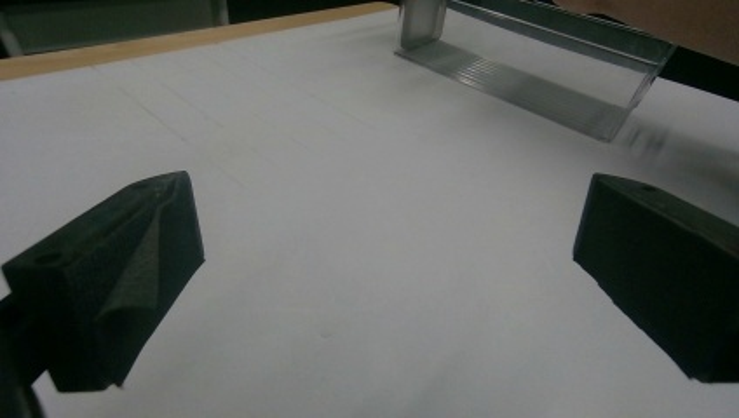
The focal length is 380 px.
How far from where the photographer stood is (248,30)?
0.458 m

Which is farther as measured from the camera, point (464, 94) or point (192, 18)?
point (192, 18)

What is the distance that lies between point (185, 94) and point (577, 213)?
0.318 metres

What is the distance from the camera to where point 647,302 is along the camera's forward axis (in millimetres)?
73

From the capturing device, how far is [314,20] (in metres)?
0.518

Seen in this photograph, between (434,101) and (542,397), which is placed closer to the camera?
(542,397)

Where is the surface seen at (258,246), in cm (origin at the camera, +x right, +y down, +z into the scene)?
(-6.0, 2.0, 20.3)

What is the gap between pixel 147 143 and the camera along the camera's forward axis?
0.258 meters

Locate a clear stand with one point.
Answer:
(530, 72)

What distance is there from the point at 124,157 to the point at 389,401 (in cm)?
22.2

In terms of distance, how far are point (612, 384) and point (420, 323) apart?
0.290 feet

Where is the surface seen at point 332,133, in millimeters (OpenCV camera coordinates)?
(-30, -60, 298)

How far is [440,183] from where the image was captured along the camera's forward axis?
266 millimetres

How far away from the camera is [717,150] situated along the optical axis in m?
0.362

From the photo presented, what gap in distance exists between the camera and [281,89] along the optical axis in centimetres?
34.4

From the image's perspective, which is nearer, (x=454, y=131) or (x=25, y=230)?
(x=25, y=230)

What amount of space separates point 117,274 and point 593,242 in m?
0.096

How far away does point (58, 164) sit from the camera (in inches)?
9.14
